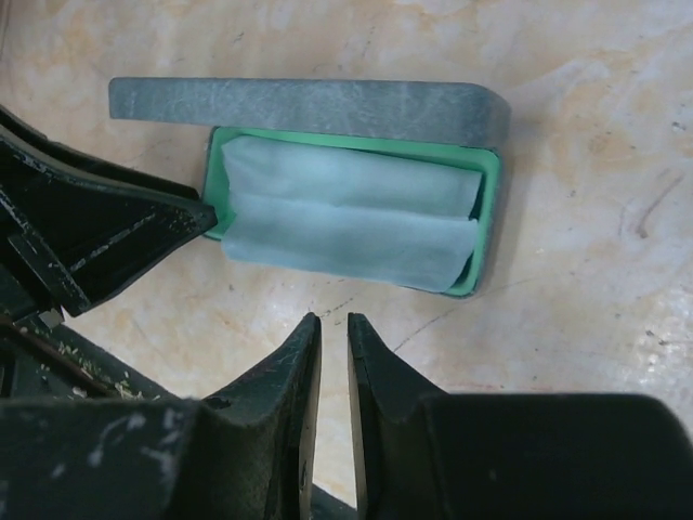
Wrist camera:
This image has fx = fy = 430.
What's the depth to the spot at (277, 361) (cm)? Tell me briefly.
=> Looks like 10 cm.
Compute the depth of the spot at (59, 89) in camera coordinates. Report lengths in cm. Tell me briefly.
=> About 33 cm from the camera.
does the camera sit more than 30 cm from the spot at (588, 63)
=> no
Do you think the spot at (556, 390) or the spot at (331, 342) is closer to the camera? Answer in a sentence.
=> I'd say the spot at (556, 390).
What's the depth to the spot at (678, 207) (cm)? Tell me briefly.
=> 16 cm from the camera.
